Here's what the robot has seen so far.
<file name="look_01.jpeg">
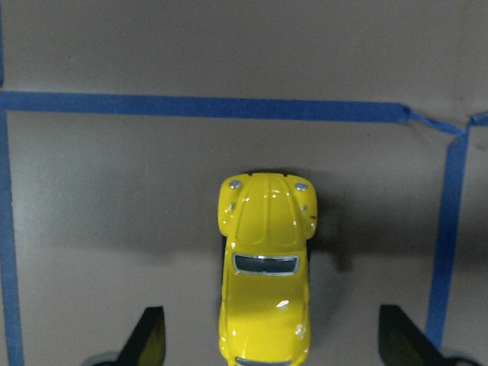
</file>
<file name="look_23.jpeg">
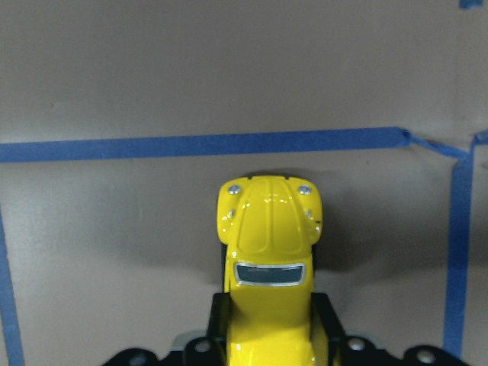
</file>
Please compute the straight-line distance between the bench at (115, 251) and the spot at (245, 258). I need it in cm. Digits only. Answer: 7.9
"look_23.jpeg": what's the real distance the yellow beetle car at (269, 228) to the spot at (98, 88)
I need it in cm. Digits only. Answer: 11.0
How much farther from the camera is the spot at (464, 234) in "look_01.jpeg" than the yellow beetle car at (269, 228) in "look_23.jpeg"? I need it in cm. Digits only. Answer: 3.0
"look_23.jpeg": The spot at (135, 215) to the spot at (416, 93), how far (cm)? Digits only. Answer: 15.3
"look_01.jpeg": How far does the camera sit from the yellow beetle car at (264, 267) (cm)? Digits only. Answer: 16.1
